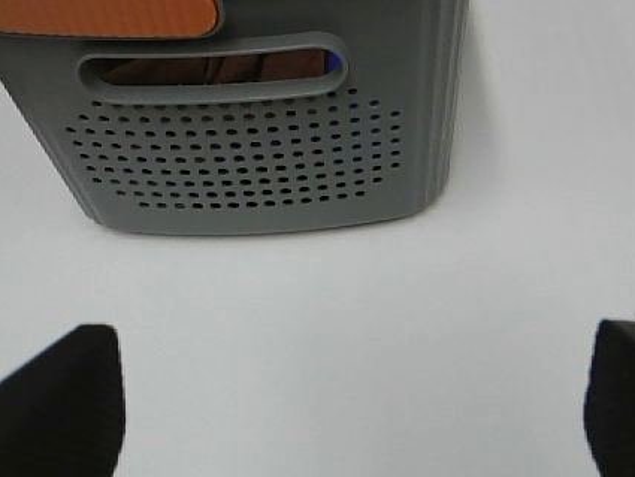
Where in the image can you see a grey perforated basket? [253, 147]
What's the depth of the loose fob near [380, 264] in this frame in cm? loose fob not visible
